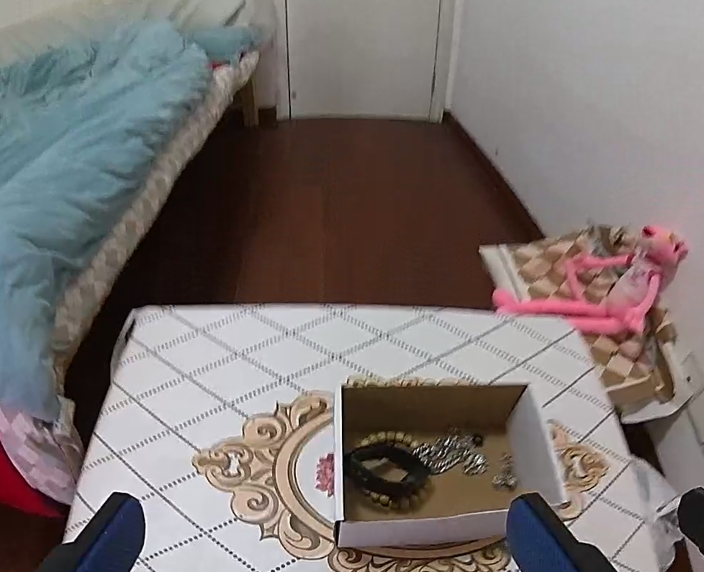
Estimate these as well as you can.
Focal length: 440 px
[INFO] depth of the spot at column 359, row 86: 229.6 cm
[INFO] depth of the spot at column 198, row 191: 168.6 cm
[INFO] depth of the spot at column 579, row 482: 36.4 cm
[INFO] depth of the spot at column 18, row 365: 37.5 cm
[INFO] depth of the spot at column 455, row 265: 137.2 cm
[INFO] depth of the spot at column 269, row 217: 153.6 cm
